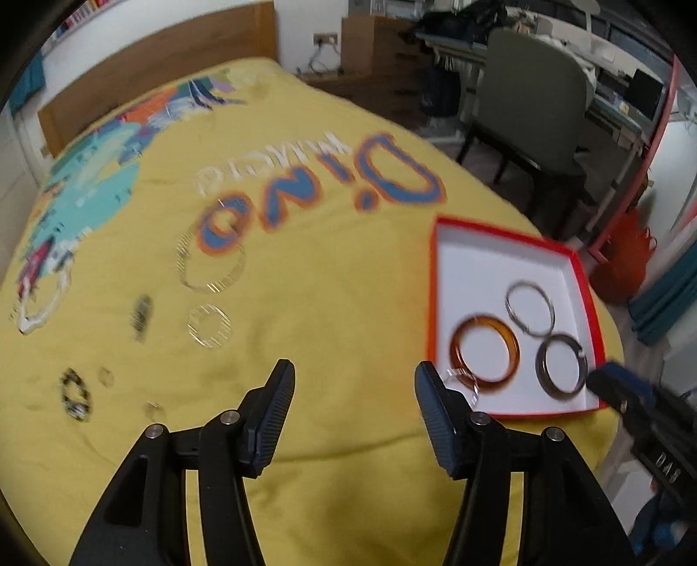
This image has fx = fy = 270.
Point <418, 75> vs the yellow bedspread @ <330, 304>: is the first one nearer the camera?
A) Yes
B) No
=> B) No
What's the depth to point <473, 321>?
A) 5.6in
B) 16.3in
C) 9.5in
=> C) 9.5in
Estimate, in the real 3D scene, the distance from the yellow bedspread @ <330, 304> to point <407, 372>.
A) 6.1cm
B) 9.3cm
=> B) 9.3cm
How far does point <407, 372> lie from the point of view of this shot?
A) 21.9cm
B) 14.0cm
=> A) 21.9cm
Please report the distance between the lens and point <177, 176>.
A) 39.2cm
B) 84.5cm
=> A) 39.2cm
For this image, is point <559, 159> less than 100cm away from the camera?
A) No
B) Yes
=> B) Yes
